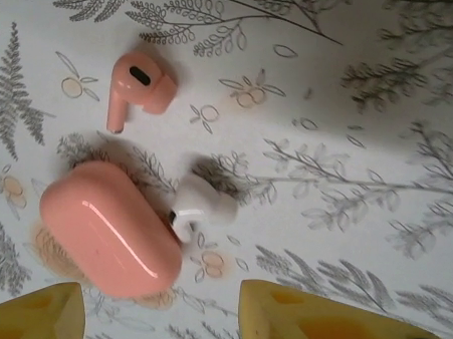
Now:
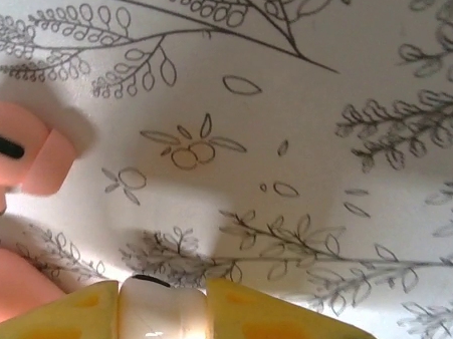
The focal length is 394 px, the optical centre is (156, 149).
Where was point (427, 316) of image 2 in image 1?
[406, 233]
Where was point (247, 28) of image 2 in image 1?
[290, 16]
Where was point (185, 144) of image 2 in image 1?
[246, 89]
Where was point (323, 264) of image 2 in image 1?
[333, 185]
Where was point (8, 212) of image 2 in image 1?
[121, 135]
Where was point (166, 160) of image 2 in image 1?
[233, 101]
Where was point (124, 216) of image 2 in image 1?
[199, 142]
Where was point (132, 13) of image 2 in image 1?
[224, 4]
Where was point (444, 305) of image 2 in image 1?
[418, 223]
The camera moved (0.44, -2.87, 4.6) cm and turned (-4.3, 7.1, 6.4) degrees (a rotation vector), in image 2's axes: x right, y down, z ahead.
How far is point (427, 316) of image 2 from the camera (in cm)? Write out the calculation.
Match in image 1: (406, 233)
Lens distortion: small
Without the rotation = (406, 233) rotated by (4.3, -7.1, -6.4) degrees = (346, 175)
Parallax in y = 175 − 316 = -141 px
Pixels from centre = 175 − 149 = 26 px
Depth = (focal length × move down − pixels from centre × move ahead) / parallax = (394 × (-2.87) − 26 × 4.6) / (-141) = (-1130.78 − 119.6) / (-141) = -1250.38 / (-141) = 8.9 cm
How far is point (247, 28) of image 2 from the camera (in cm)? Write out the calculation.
Match in image 1: (290, 16)
Lens distortion: small
Without the rotation = (290, 16) rotated by (4.3, -7.1, -6.4) degrees = (224, -25)
Parallax in y = -25 − 28 = -53 px
Pixels from centre = -25 − 149 = -174 px
Depth = (focal length × move down − pixels from centre × move ahead) / parallax = (394 × (-2.87) − (-174) × 4.6) / (-53) = (-1130.78 − (-800.4)) / (-53) = -330.38 / (-53) = 6.2 cm
